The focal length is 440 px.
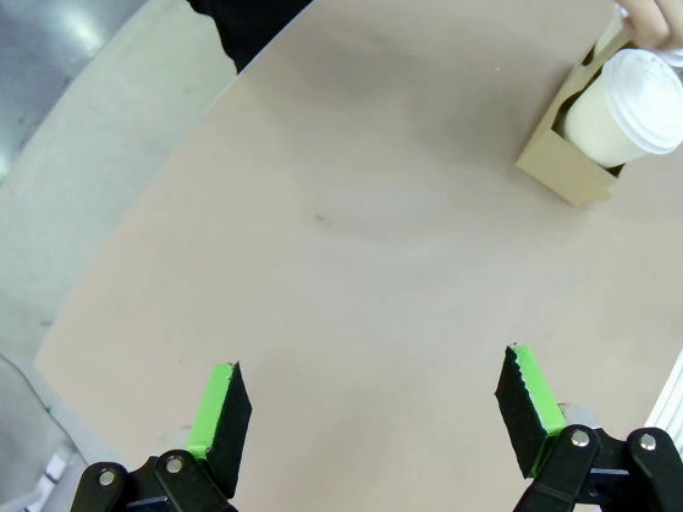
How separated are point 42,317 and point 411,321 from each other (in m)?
1.541

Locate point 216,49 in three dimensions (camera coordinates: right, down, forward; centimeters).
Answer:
(-46.8, -77.2, 149.3)

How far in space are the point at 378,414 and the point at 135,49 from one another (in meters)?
1.711

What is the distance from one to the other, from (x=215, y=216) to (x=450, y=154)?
0.250 metres

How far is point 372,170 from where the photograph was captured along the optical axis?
44.4 centimetres

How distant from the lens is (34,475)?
4.289ft

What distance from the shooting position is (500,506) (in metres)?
0.384

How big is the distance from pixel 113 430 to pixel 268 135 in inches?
14.02

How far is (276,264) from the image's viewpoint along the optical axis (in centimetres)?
42.9

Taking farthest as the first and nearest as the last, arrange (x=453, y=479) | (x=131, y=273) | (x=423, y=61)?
(x=423, y=61)
(x=131, y=273)
(x=453, y=479)

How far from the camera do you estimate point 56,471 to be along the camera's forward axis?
1277mm

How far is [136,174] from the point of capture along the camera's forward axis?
4.718ft

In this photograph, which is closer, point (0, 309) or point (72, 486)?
point (72, 486)

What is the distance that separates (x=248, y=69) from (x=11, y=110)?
1.729 metres

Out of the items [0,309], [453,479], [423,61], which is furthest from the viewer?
[0,309]

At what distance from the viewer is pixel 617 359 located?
40.8cm

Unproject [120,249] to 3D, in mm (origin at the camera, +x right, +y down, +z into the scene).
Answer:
(-236, -7, 433)

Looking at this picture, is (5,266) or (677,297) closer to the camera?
(677,297)

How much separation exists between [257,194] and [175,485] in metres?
0.377

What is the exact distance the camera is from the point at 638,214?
17.09 inches

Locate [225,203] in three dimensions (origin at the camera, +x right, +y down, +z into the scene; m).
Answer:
(-0.118, -0.054, 0.440)

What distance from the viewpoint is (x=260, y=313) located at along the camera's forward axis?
1.382 ft

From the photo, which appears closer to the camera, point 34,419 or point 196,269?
point 196,269
